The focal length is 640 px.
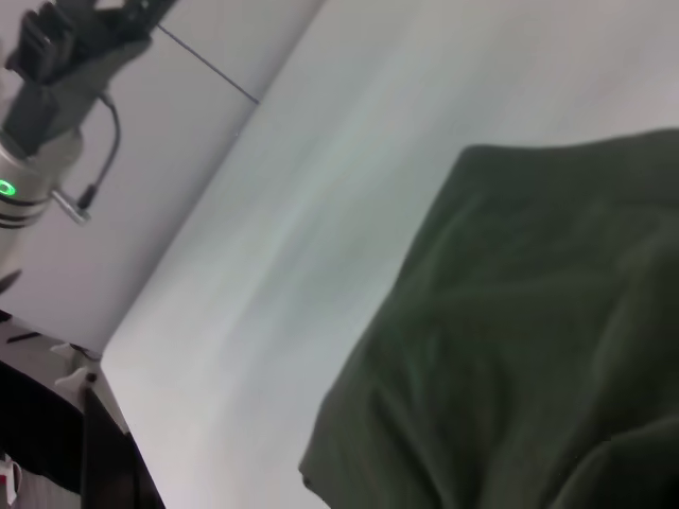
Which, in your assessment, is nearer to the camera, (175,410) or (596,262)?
(596,262)

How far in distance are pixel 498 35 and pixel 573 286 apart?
0.858ft

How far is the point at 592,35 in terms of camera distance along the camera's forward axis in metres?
0.416

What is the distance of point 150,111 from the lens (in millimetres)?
848

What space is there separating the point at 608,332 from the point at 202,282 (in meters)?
0.506

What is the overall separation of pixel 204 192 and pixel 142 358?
10.13 inches

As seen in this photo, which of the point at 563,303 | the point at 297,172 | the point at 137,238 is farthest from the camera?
the point at 137,238

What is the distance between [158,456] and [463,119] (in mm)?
398

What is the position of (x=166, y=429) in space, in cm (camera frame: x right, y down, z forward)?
(-16.7, 16.0, 60.3)

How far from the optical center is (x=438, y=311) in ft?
1.206

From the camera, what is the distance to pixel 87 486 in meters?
0.731

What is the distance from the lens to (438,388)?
1.097 feet

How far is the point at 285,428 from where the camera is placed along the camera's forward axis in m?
0.460

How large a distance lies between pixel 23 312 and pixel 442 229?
2.076 ft

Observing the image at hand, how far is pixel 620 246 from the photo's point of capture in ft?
1.035

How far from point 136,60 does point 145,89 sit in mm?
36

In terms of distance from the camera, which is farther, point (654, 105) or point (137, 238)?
point (137, 238)

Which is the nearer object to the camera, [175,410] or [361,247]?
[361,247]

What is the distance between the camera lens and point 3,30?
2.469ft

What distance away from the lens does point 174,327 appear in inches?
28.02

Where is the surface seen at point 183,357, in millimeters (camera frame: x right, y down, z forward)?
(-165, 101, 654)

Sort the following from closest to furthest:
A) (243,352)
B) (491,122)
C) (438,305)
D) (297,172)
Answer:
(438,305) < (491,122) < (243,352) < (297,172)

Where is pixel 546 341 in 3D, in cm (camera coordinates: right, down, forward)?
(9.7, 4.1, 31.2)
